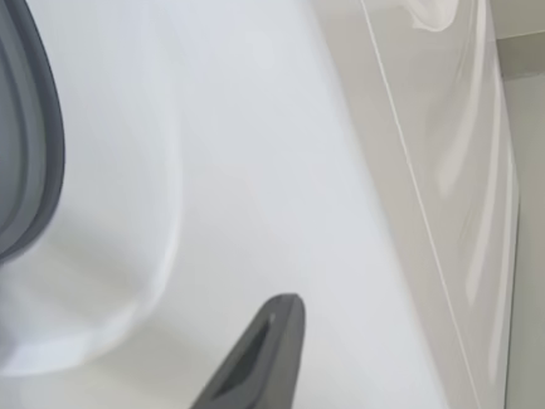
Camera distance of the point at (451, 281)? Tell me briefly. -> The point at (451, 281) appears at a camera distance of 35.0 cm.
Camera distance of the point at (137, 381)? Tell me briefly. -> The point at (137, 381) appears at a camera distance of 41.8 cm.
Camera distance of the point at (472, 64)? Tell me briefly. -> The point at (472, 64) appears at a camera distance of 48.1 cm.
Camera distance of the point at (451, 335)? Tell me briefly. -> The point at (451, 335) appears at a camera distance of 34.5 cm.
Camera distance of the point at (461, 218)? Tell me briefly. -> The point at (461, 218) appears at a camera distance of 39.3 cm.
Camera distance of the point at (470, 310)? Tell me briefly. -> The point at (470, 310) appears at a camera distance of 39.1 cm.
